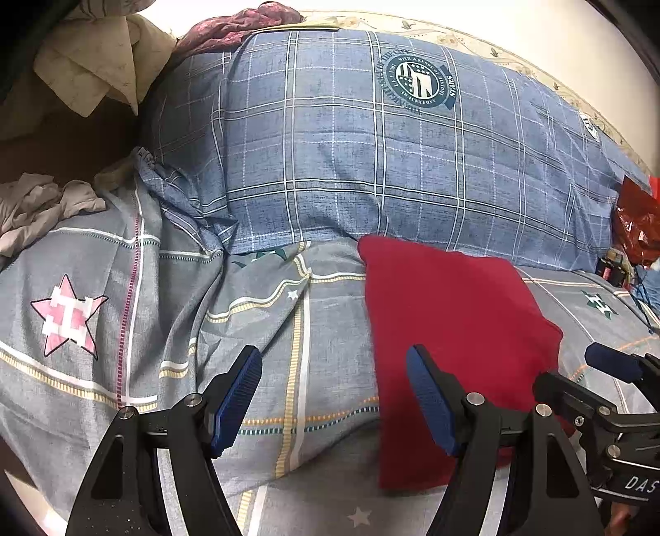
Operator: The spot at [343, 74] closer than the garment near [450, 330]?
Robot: No.
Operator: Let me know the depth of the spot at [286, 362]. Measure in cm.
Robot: Around 24.3 centimeters.
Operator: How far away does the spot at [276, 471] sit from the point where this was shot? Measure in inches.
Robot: It's roughly 5.8 inches from the lens.
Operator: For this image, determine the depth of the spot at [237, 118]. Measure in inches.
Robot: Depth: 14.7 inches.
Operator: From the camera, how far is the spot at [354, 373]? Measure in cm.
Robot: The depth is 23.1 centimeters.
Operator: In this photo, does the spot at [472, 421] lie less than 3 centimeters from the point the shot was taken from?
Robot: No.
